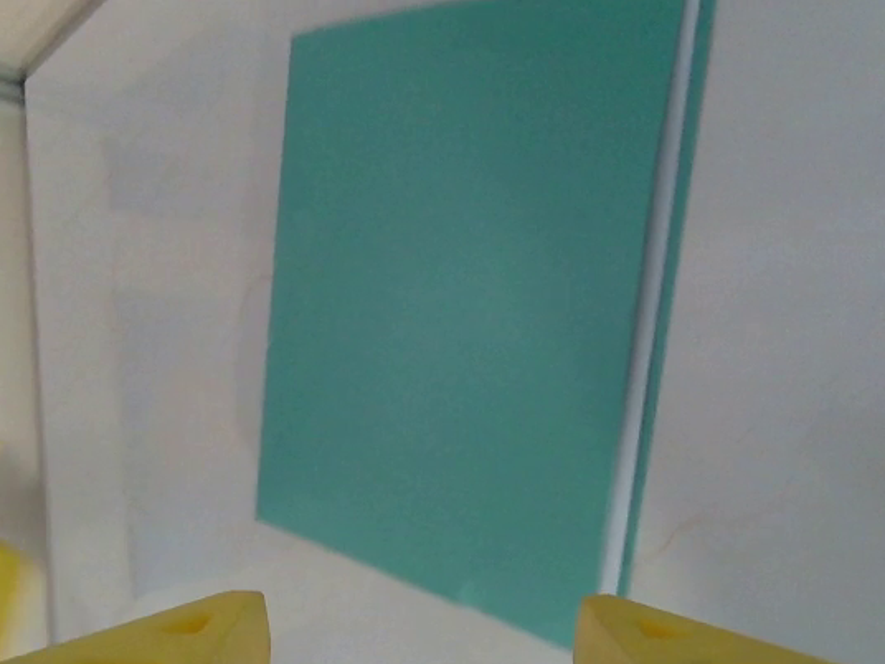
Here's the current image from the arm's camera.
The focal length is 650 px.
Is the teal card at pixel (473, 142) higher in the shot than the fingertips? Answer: yes
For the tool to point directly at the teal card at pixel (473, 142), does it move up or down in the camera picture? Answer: up
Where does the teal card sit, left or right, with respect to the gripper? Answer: right
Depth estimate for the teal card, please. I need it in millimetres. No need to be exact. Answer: 329
